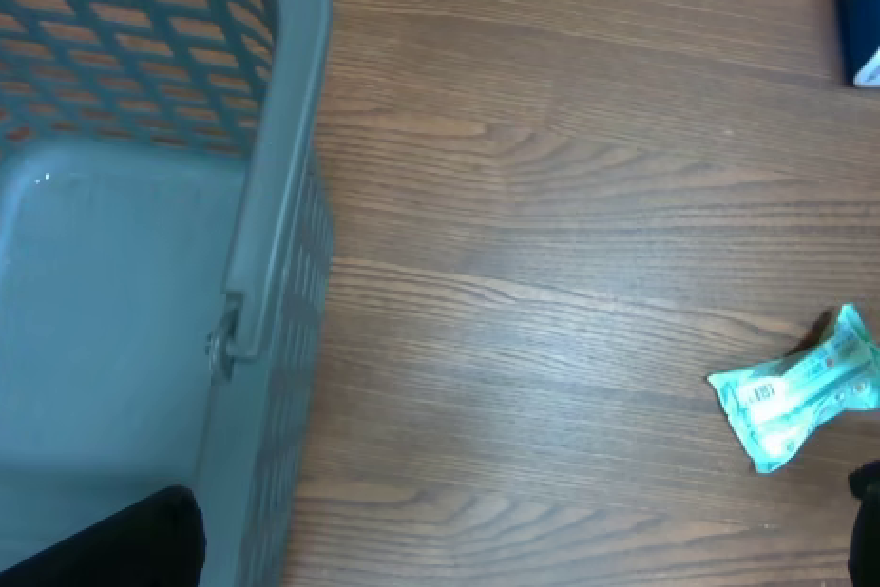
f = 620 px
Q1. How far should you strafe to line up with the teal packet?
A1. 202 mm to the right.

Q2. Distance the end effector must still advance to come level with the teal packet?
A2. 320 mm.

